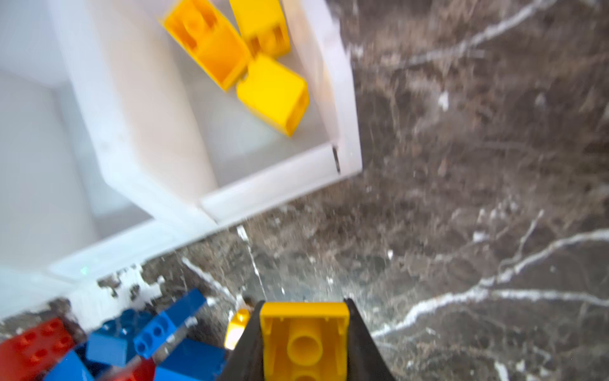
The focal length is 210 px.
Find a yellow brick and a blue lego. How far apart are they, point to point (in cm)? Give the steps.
Yellow brick: at (273, 91), depth ~ 14.3 cm
Blue lego: at (172, 318), depth ~ 15.0 cm
Offset across the image ~ 16.2 cm
Depth offset = 15.0 - 14.3 = 0.7 cm
Distance = sqrt(offset across the image**2 + depth offset**2) = sqrt(16.2**2 + 0.7**2) = 16.2 cm
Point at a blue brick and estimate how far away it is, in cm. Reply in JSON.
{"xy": [195, 361], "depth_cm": 16.5}
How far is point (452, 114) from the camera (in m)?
0.166
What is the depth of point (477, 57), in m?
0.165
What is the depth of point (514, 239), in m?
0.161
